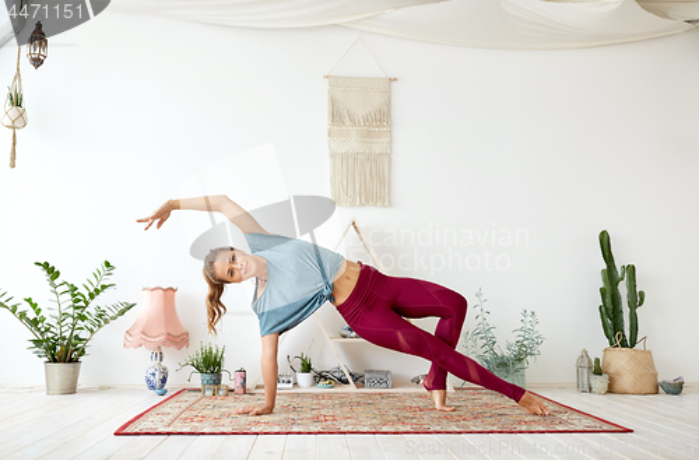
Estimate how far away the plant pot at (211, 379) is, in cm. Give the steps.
Edges: (200, 379), (221, 378)
True span ≈ 13.2 cm
Apparent span = √((221 − 200)² + (379 − 378)²) = 21 px
Focal length ≈ 570 px
Depth = focal length × true span / apparent span = 570 × 13.2 / 21 = 358.3 cm
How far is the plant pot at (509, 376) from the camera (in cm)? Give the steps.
Edges: (493, 372), (526, 372)
True span ≈ 22.0 cm
Apparent span = 526 − 493 = 33 px
Depth = focal length × true span / apparent span = 570 × 22.0 / 33 = 380.0 cm
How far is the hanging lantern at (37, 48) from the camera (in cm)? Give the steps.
Edges: (39, 20), (35, 69)
True span ≈ 30.9 cm
Apparent span = √((39 − 35)² + (69 − 20)²) = 49 px
Depth = focal length × true span / apparent span = 570 × 30.9 / 49 = 359.4 cm
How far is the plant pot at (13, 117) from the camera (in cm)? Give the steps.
Edges: (1, 118), (27, 118)
True span ≈ 17.9 cm
Apparent span = 27 − 1 = 26 px
Depth = focal length × true span / apparent span = 570 × 17.9 / 26 = 392.4 cm
